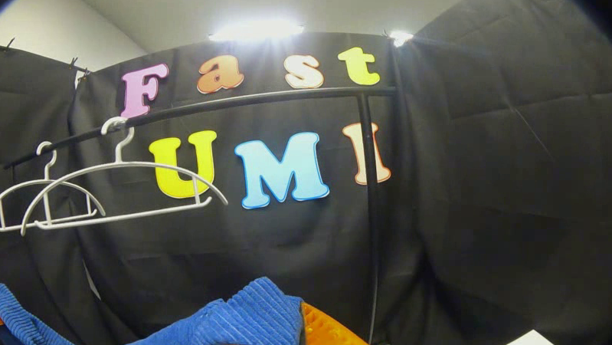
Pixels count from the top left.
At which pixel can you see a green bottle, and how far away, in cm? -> No green bottle in view, so I can't say.
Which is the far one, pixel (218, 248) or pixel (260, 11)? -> Pixel (260, 11) is the farther one.
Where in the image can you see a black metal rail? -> (230, 102)
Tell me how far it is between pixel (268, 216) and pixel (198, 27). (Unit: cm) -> About 307.2 cm, straight-line.
